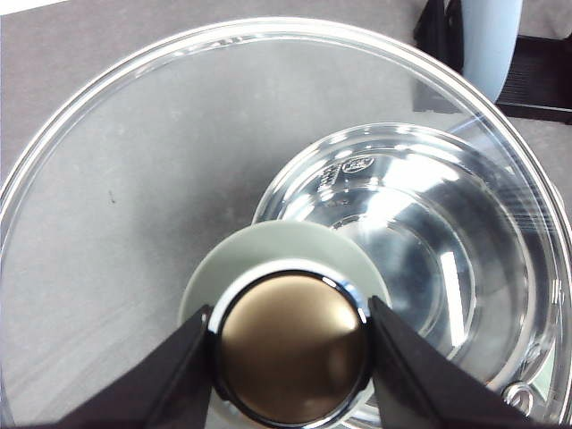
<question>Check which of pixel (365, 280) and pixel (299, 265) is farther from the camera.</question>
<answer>pixel (365, 280)</answer>
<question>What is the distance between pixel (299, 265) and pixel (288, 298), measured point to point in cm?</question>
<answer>0.9 cm</answer>
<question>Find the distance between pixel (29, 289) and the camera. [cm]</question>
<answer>42.3 cm</answer>
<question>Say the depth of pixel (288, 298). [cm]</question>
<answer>10.7 cm</answer>
